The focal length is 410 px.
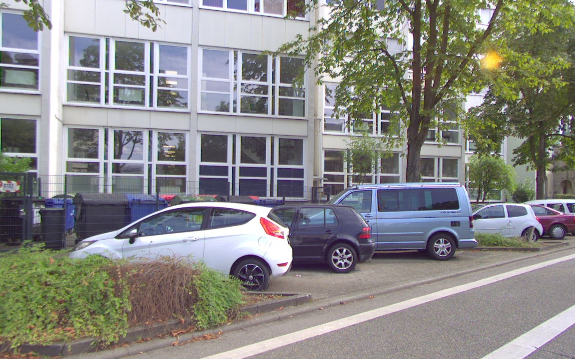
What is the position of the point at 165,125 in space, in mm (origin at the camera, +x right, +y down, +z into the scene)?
(-5337, -2234, 17459)

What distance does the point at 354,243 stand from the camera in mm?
8723

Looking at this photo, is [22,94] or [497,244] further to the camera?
[22,94]

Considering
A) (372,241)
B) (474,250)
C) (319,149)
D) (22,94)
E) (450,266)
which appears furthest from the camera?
(319,149)

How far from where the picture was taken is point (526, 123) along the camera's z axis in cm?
2354

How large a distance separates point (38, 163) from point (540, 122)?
25.4 meters

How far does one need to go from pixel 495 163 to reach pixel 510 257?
69.3 ft

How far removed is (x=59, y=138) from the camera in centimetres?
1591

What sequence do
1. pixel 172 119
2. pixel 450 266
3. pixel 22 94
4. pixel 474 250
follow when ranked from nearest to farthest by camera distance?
1. pixel 450 266
2. pixel 474 250
3. pixel 22 94
4. pixel 172 119

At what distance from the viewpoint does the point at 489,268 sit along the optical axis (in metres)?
9.19

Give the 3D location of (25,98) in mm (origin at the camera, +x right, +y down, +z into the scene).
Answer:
(-9581, -2864, 14453)

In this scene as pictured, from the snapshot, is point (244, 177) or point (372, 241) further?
point (244, 177)

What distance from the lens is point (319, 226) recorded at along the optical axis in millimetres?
8634

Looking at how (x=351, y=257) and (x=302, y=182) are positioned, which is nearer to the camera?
(x=351, y=257)

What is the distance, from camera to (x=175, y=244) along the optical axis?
6.41 metres

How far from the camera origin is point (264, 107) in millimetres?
19039

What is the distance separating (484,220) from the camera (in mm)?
15231

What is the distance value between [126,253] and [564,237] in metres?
17.4

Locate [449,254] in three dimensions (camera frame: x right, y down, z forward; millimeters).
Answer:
(4101, 1844, 10522)

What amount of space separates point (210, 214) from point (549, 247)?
11496 mm

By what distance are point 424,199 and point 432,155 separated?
58.8ft

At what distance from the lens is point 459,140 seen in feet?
93.4

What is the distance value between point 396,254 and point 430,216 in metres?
1.43
